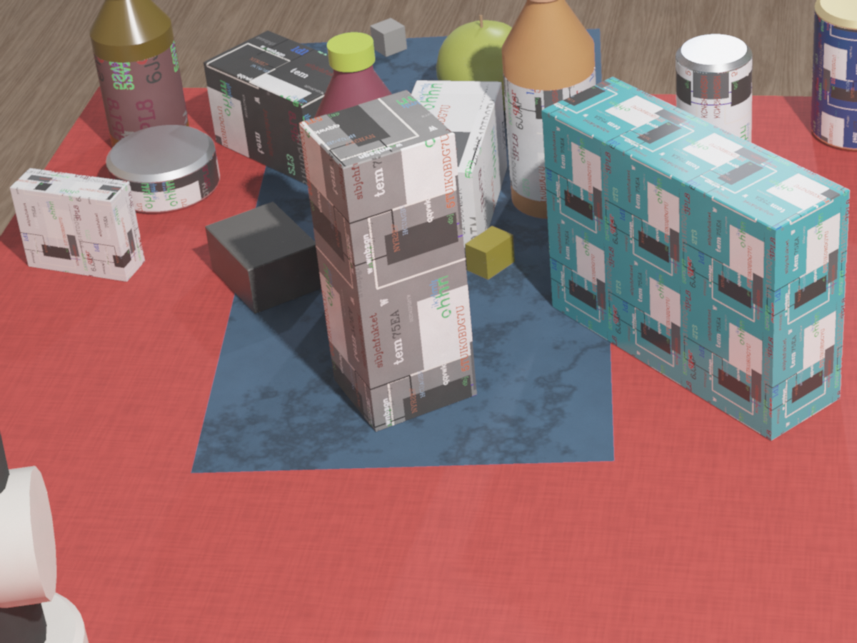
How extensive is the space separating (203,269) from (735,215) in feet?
1.47

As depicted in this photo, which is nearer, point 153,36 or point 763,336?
point 763,336

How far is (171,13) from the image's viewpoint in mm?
3456

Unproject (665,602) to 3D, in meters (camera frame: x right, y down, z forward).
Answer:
(0.135, 0.159, 1.110)

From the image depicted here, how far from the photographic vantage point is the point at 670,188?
1.20 m

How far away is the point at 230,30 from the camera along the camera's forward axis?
11.091 feet

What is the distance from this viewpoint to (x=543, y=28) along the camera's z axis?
4.528 ft

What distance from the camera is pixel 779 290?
3.799 feet

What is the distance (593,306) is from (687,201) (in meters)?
0.15

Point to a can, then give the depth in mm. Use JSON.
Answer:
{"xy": [166, 167], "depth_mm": 1496}

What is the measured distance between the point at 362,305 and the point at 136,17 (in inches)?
17.06

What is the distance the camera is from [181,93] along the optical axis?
5.170 feet

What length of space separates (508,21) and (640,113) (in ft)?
6.89

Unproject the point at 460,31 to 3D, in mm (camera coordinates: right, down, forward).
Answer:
(25, -232, 1567)

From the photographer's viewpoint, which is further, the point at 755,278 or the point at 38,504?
the point at 755,278

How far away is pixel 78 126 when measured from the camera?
64.44 inches

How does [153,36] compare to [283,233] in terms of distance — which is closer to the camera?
[283,233]

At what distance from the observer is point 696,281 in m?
1.21
